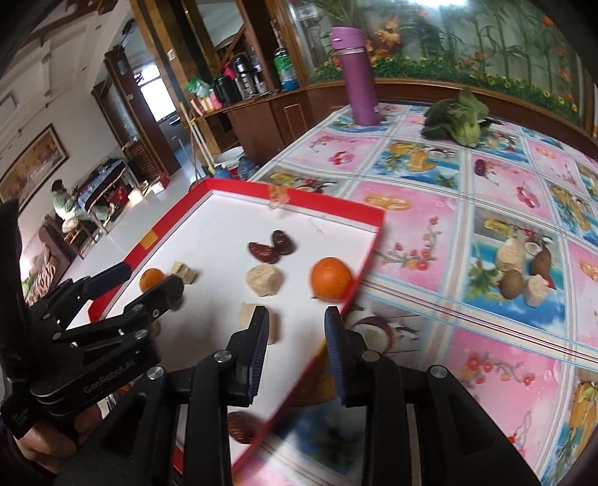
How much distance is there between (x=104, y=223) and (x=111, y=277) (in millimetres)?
3851

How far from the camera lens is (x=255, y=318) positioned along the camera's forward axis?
10.8cm

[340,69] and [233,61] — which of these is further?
[233,61]

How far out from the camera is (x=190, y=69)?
4.319ft

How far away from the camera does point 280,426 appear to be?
4.80 inches

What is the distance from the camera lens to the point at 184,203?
29.3cm

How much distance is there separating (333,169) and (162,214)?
2.46 meters

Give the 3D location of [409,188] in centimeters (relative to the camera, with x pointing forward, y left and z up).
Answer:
(24.3, -13.5, 7.7)

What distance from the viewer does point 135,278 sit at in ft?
0.82

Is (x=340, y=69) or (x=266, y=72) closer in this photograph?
(x=340, y=69)

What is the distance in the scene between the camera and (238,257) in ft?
0.75

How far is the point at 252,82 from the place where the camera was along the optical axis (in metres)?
1.34

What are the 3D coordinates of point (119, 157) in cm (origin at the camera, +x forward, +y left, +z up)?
(334.4, 358.3, 192.1)

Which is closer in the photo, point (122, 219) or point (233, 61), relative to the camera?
point (233, 61)

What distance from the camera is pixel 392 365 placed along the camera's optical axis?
0.07m

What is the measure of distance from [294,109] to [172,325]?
1427mm

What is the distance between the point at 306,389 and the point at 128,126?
4661 mm
